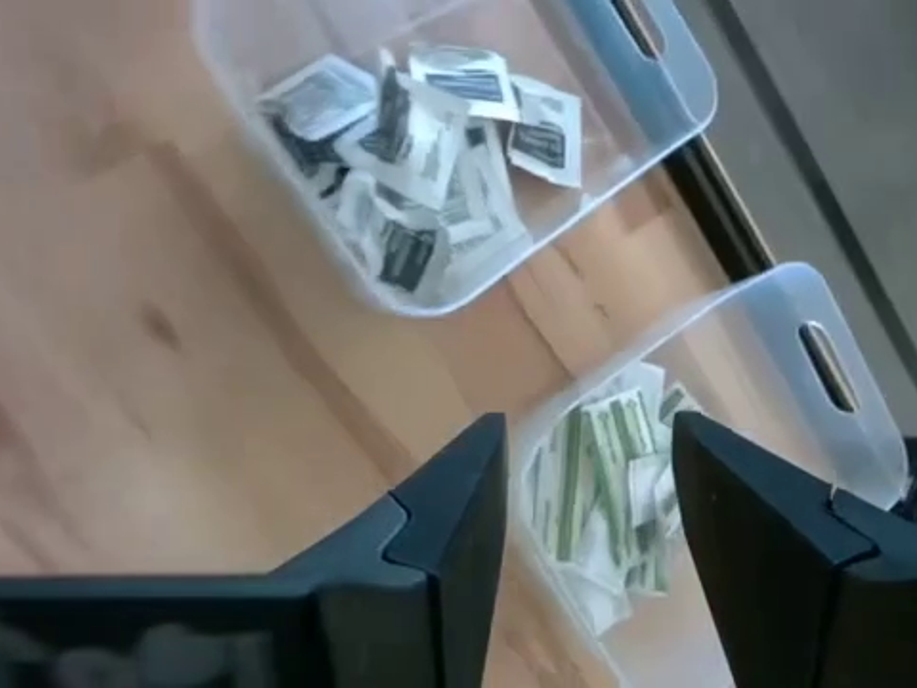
Operator: To bring the white printed packet at (325, 96) toward the thin white packet at (545, 136), should the gripper drag it rightward in the image?
Robot: yes
Operator: Suppose wrapping paper unrolled sideways across the frame reached the white printed packet at (325, 96) first and the thin white packet at (545, 136) second. Which edge, left or right, did it start at?
Robot: left
